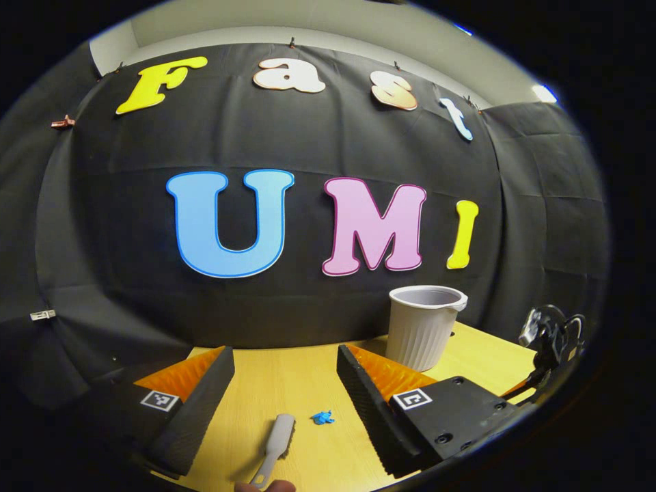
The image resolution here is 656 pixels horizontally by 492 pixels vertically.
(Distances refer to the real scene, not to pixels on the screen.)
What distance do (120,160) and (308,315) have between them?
811mm

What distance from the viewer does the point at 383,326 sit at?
2.440ft

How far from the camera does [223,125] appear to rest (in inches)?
18.87

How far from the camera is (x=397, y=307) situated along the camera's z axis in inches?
22.17

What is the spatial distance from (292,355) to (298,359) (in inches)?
1.31

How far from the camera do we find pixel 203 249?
0.505 metres

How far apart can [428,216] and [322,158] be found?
44.2 centimetres

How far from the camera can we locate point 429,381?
0.086 metres

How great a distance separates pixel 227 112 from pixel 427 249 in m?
0.837

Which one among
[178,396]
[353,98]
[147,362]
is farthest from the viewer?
[353,98]

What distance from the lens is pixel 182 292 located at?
503mm

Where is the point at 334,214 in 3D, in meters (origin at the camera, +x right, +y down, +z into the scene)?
(0.021, -0.104, 0.629)

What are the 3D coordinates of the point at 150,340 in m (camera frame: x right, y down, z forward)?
(-0.549, 0.354, 0.464)

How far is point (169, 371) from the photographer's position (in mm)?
79

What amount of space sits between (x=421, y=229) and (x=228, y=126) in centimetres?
73.1

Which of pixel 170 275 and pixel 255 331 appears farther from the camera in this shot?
pixel 255 331

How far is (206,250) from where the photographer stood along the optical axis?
1.668 ft

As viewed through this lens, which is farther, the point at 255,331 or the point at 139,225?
the point at 255,331

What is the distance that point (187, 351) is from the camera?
544mm

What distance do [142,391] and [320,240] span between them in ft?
1.928

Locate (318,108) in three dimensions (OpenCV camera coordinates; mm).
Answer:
(-3, -505, 580)

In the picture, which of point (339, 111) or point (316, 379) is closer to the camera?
point (316, 379)

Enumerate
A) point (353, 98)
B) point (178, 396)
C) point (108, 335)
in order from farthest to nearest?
point (353, 98) → point (108, 335) → point (178, 396)
